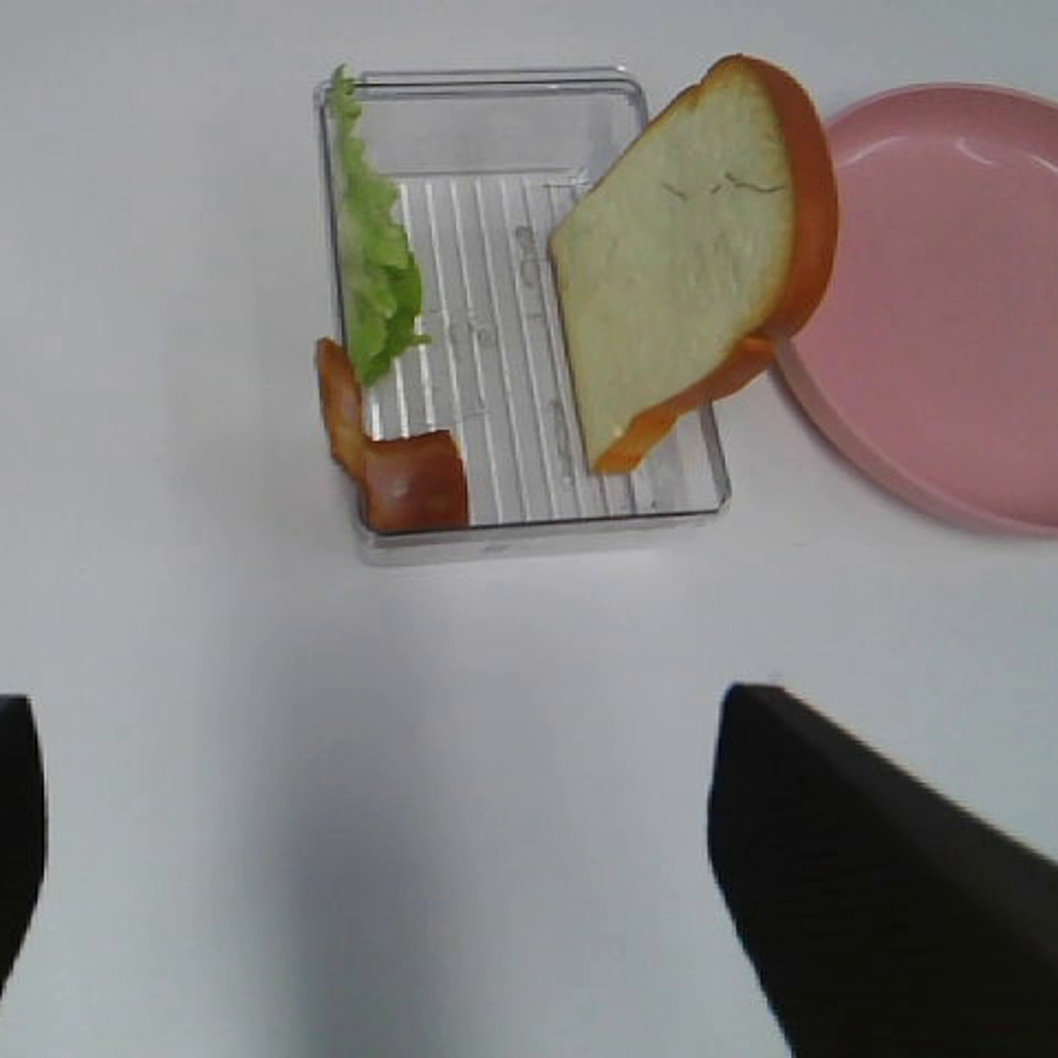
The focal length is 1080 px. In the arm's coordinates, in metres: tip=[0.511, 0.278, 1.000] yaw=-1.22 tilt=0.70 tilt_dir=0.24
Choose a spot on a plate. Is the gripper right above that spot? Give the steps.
Plate: pixel (935, 364)
Going straight down, the gripper lands at: (279, 826)
Offset right in the picture ≈ 0.270 m
Offset up in the picture ≈ 0.191 m
Picture right, in the arm's axes = (cos(yaw), sin(yaw)) = (cos(-1.22), sin(-1.22)) = (0.344, -0.939)
Picture up, in the arm's axes = (-sin(yaw), cos(yaw)) = (0.939, 0.344)
Move = offset right * picture right + offset up * picture up = 0.270 * (0.344, -0.939) + 0.191 * (0.939, 0.344) = (0.272, -0.188) m
Target = tip + move = (0.511, 0.278) + (0.272, -0.188) = (0.783, 0.090) m
Distance to move = sqrt(0.272^2 + (-0.188)^2) = 0.331 m
Lined up (within 0.02 m)? 0.331 >= 0.02, so no
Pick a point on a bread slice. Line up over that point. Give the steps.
Bread slice: pixel (695, 258)
Going straight down, the gripper lands at: (279, 826)
Offset right in the picture ≈ 0.130 m
Offset up in the picture ≈ 0.183 m
Picture right, in the arm's axes = (cos(yaw), sin(yaw)) = (cos(-1.22), sin(-1.22)) = (0.344, -0.939)
Picture up, in the arm's axes = (-sin(yaw), cos(yaw)) = (0.939, 0.344)
Move = offset right * picture right + offset up * picture up = 0.130 * (0.344, -0.939) + 0.183 * (0.939, 0.344) = (0.217, -0.059) m
Target = tip + move = (0.511, 0.278) + (0.217, -0.059) = (0.728, 0.219) m
Distance to move = sqrt(0.217^2 + (-0.059)^2) = 0.225 m
Lined up to begin with (within 0.02 m)? 0.225 >= 0.02, so no
